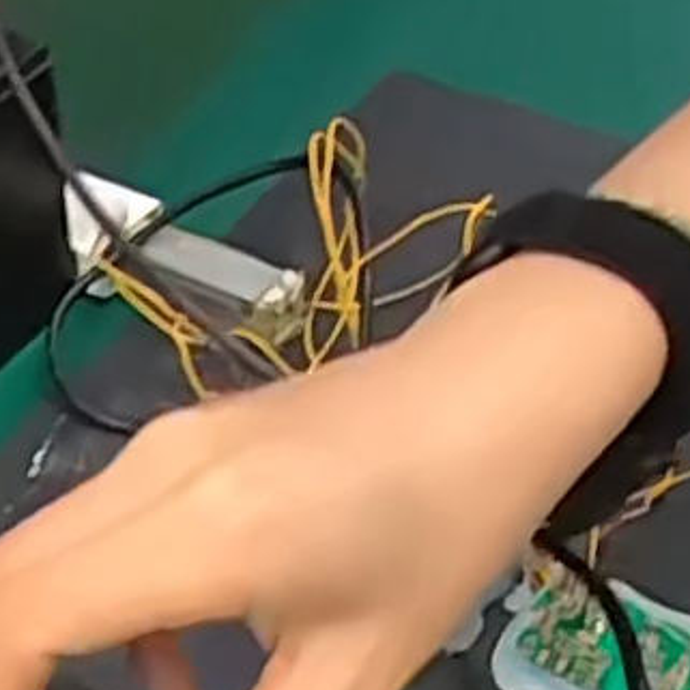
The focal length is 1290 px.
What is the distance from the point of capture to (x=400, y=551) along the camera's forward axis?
22.4 centimetres

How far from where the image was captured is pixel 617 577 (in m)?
0.387

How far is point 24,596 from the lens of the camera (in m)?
0.208

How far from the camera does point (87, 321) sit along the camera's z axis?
18.65 inches

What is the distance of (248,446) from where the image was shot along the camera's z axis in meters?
0.216

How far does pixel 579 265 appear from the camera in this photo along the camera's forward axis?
0.273 metres

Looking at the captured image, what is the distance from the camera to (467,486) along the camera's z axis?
0.234 metres

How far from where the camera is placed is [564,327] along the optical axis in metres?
0.262

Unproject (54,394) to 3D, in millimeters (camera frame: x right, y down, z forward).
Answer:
(-98, 17, 431)

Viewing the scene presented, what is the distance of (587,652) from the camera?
0.371 m

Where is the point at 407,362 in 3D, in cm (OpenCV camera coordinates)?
(1.2, 0.4, 26.2)

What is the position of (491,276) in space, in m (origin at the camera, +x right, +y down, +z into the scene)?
(0.030, -0.014, 0.281)

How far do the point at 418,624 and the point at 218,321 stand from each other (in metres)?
0.239
